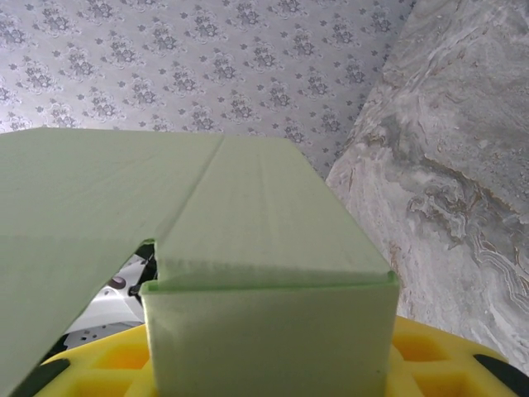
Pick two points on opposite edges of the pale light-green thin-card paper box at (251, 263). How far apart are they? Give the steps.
Real size: about 6.5 cm
Edge pixels: (6, 261), (387, 265)
Size in pixels = sqrt((387 - 6)^2 + (265 - 261)^2) = 381 px
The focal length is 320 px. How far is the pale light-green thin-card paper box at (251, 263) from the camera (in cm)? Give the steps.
Depth = focal length * real size / size in pixels = 320 * 6.5 / 381 = 5.5 cm
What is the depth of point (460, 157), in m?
0.356
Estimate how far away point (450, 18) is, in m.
0.488
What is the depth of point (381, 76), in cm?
63.9
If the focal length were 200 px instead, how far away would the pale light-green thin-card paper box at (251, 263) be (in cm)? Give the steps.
Depth = focal length * real size / size in pixels = 200 * 6.5 / 381 = 3.4 cm
